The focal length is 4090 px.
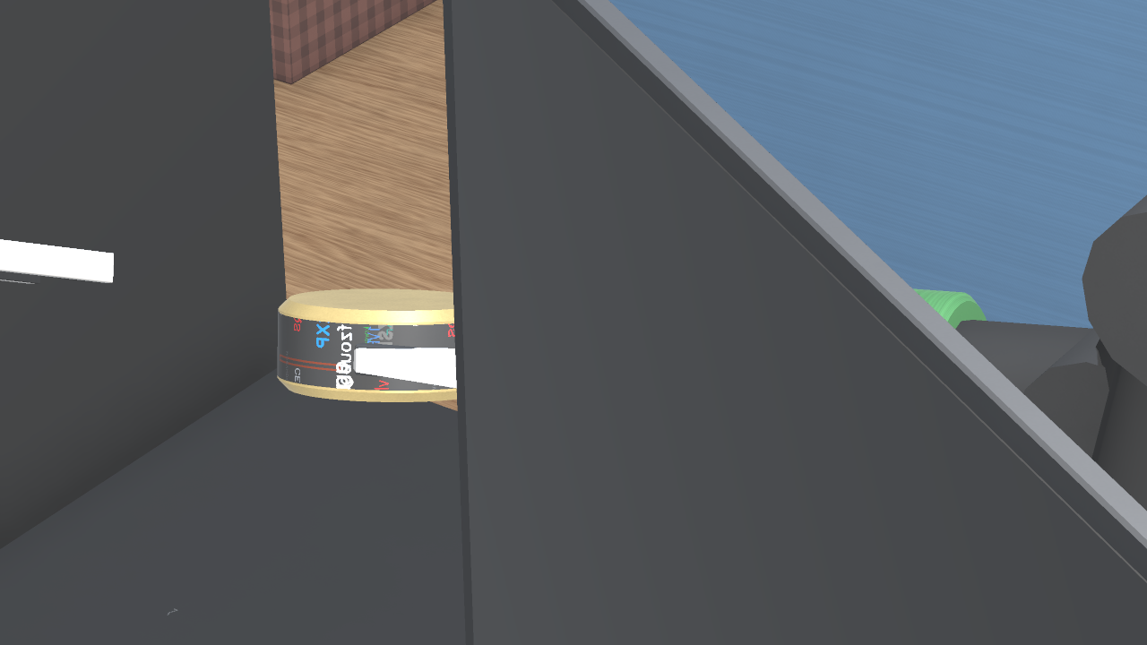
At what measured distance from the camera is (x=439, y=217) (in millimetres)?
3829

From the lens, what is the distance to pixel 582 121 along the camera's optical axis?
118.3 centimetres

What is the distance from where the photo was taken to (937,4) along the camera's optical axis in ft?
6.190

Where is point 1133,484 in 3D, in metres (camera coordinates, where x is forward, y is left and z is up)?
(1.384, -0.189, -0.055)

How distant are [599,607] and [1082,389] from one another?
24.7 centimetres

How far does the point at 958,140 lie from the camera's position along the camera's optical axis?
1.912 m

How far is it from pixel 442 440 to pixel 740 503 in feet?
2.559

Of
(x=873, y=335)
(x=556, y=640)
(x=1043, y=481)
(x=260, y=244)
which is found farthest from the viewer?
(x=260, y=244)

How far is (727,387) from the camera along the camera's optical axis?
3.675ft

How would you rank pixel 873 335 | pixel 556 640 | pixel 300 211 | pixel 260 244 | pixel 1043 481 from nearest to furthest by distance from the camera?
pixel 1043 481 → pixel 873 335 → pixel 556 640 → pixel 260 244 → pixel 300 211

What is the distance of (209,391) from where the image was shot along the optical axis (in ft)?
6.393

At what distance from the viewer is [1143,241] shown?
132.6cm

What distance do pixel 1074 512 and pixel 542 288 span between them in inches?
13.24

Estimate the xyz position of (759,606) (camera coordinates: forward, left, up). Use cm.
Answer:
(113.2, -5.1, -7.9)

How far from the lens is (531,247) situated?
1246mm

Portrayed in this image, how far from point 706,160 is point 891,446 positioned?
4.50 inches

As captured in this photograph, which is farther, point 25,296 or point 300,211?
point 300,211

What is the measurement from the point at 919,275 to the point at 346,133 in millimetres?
2069

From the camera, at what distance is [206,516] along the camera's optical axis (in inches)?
72.68

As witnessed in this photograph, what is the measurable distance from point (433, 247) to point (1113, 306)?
8.047 ft

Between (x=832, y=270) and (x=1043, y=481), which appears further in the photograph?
(x=832, y=270)

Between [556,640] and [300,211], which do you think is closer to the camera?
[556,640]

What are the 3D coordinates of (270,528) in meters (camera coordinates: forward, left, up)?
(1.836, 0.136, -0.093)
